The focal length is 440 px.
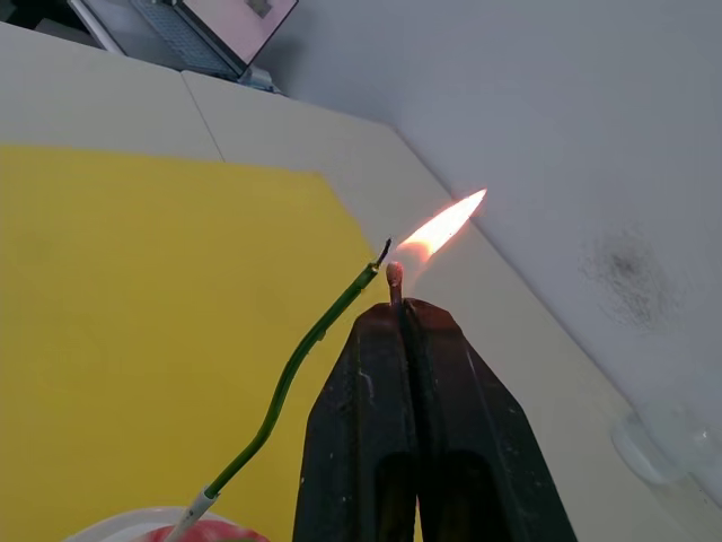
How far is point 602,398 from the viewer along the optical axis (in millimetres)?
487

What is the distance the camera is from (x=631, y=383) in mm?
502

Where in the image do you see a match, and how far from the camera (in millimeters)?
(394, 283), 109 millimeters

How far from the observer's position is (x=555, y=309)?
56.8 centimetres

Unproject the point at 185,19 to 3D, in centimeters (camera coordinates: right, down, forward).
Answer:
(-38.2, -55.5, 96.1)

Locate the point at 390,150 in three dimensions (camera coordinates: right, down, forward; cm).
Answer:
(5.0, -19.0, 69.3)

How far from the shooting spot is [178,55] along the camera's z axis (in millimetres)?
812

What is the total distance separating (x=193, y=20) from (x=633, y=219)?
96.9 cm

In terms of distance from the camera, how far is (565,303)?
558mm

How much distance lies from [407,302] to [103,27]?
35.80 inches

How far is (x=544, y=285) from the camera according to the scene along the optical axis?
1.892 feet

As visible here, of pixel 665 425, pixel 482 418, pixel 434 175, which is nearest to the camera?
pixel 482 418

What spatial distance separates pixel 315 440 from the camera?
6.2 cm

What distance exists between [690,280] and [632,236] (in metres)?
0.074

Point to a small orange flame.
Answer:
[442, 229]

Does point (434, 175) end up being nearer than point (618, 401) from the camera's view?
No

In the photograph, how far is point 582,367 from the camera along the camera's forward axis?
1.687 feet

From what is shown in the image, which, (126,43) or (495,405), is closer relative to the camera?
(495,405)

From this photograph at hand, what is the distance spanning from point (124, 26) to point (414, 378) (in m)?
0.965
